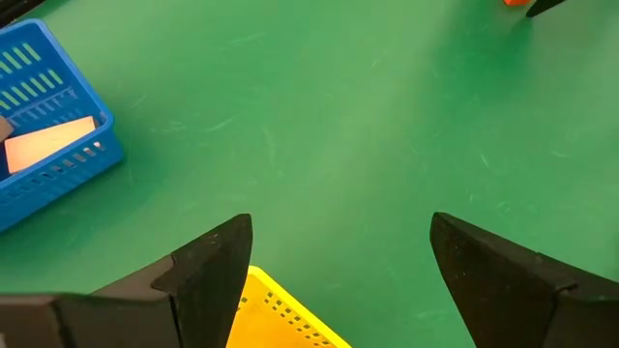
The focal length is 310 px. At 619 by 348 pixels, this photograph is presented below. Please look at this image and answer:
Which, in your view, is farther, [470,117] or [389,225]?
[470,117]

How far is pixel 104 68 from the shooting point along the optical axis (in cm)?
27.9

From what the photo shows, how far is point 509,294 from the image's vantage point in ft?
0.227

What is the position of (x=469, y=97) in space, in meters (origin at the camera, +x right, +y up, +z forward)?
(0.158, 0.081, 0.313)

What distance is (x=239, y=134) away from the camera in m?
0.270

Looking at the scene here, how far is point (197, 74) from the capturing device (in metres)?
0.288

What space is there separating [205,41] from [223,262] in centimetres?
28.3

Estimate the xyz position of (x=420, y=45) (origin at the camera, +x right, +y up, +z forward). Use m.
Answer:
(0.115, 0.140, 0.332)

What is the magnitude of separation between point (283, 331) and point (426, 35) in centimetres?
32.2

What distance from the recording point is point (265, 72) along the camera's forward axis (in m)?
0.298

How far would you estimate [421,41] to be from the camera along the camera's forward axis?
335 millimetres

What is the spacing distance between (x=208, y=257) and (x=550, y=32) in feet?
1.506

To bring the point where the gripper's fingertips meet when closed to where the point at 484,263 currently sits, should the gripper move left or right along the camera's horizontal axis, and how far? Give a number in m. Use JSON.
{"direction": "right", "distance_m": 0.033}

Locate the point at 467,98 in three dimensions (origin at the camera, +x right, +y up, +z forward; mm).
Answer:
(156, 80, 313)

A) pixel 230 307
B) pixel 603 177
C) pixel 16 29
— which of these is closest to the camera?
pixel 230 307

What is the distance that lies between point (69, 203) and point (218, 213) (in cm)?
11.0

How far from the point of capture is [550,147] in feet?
0.988

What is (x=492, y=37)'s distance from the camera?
1.145ft

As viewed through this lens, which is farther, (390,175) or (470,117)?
(470,117)

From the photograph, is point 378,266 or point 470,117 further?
point 470,117

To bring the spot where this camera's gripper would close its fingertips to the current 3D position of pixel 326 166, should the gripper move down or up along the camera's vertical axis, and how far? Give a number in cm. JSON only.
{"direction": "up", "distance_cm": 2.8}

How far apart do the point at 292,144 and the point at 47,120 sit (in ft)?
0.660

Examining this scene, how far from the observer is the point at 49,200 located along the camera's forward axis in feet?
0.743

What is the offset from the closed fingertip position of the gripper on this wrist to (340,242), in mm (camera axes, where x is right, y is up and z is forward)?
(12, -31, 135)

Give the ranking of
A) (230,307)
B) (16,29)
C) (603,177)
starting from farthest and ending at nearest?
(603,177)
(16,29)
(230,307)

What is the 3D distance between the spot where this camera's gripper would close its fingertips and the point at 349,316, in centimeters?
14.1

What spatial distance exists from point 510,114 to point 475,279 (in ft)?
0.956
